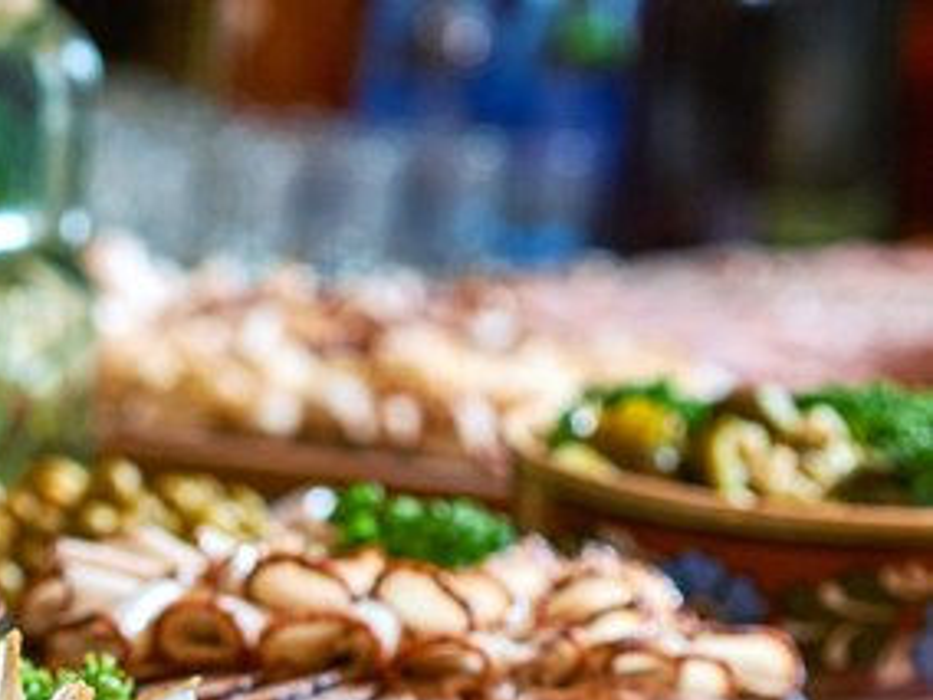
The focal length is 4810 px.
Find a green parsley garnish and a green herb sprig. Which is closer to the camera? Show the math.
Green parsley garnish: pixel (54, 681), depth: about 143.8 cm
Green herb sprig: pixel (418, 527), depth: about 161.8 cm
Compare the depths: 143.8 < 161.8
Answer: green parsley garnish
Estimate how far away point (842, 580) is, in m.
1.684
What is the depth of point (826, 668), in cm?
168.8
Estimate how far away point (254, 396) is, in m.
2.140
